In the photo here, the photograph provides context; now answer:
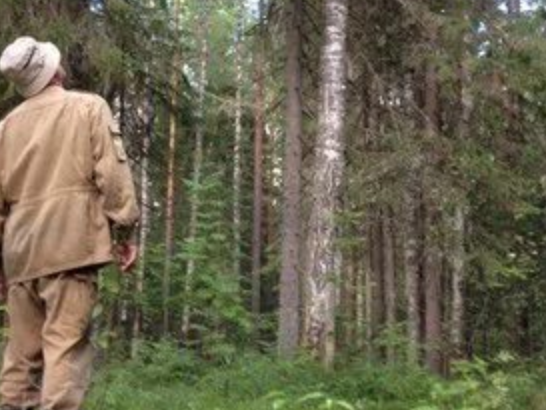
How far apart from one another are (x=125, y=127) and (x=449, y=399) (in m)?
5.97

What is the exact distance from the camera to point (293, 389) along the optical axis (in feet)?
20.8

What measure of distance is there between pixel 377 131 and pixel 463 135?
1694 mm

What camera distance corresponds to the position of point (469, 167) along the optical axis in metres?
10.6

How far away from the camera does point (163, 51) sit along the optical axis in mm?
10480

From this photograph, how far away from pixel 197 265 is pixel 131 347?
1324 cm

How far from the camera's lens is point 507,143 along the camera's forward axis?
12.3m

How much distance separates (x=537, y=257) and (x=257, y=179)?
1145 cm

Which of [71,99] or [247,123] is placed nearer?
[71,99]

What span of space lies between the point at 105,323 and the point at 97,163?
20.0 feet

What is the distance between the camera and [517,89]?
1127 cm

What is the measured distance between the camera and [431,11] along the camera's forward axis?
36.5ft

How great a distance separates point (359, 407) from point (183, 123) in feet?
19.8

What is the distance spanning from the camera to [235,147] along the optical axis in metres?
29.7

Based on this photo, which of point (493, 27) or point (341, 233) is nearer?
point (341, 233)

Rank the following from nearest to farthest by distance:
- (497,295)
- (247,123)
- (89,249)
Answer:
1. (89,249)
2. (497,295)
3. (247,123)

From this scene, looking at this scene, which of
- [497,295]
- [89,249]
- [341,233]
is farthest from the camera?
[497,295]

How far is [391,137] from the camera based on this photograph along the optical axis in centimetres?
1033

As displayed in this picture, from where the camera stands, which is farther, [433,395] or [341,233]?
[341,233]

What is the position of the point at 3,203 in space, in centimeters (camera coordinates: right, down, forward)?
(-129, -2, 466)

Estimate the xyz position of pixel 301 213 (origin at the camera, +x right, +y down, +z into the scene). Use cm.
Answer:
(34, 9, 1115)

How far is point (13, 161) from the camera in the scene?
459 centimetres

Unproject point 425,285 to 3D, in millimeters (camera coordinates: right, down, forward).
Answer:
(2310, 1206, 14165)
